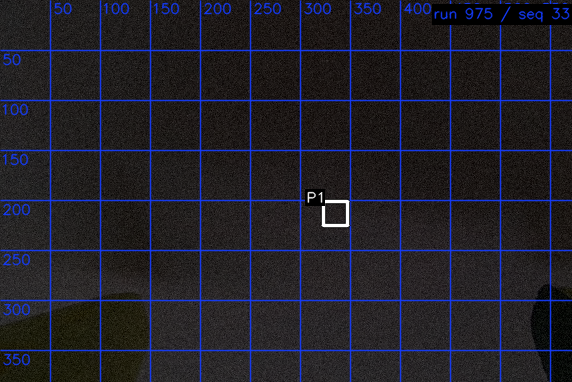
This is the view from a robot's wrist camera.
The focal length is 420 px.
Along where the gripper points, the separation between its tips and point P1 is 1.3 centimeters.
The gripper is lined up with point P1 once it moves 0.2 centimeters to the left and 1.6 centimeters up.
